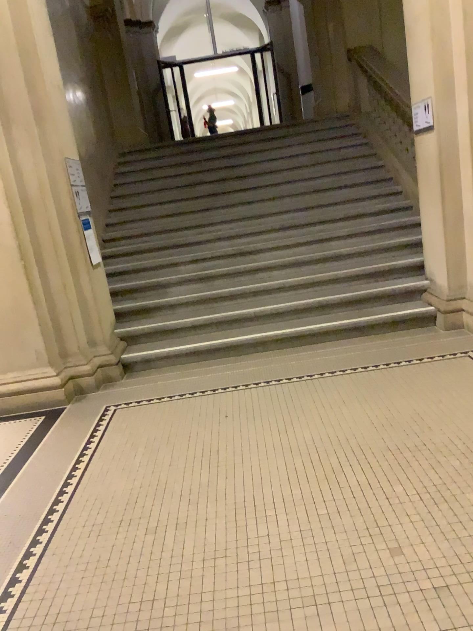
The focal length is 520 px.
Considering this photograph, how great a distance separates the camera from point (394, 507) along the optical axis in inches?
85.4

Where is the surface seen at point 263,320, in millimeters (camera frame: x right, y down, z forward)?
(256, 107, 4750)

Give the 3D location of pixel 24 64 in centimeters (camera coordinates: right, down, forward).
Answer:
(-153, -177, 381)

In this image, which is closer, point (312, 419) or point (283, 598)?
point (283, 598)

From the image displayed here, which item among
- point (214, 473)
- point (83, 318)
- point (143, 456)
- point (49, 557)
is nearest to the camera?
point (49, 557)

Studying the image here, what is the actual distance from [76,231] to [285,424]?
2335 millimetres

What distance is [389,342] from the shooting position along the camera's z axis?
13.6 feet

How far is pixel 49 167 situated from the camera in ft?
13.1

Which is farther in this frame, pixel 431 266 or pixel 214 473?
pixel 431 266

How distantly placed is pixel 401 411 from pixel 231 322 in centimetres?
207

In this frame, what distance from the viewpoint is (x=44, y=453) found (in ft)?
10.4

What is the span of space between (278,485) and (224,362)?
189 cm

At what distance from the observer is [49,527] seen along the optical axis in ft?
7.92

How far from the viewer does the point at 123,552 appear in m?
2.16

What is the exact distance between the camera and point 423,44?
4.11 metres

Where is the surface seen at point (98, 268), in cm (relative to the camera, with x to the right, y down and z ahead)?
(-119, -35, 455)

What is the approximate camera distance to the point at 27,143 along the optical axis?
12.7ft

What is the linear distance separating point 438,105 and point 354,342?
6.32 feet

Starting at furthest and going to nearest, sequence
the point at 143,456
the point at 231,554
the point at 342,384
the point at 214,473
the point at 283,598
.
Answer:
the point at 342,384 > the point at 143,456 > the point at 214,473 > the point at 231,554 > the point at 283,598

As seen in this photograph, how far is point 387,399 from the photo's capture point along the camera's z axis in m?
3.18

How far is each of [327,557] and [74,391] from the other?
271cm

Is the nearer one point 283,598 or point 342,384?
point 283,598

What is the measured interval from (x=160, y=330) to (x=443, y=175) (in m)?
2.69
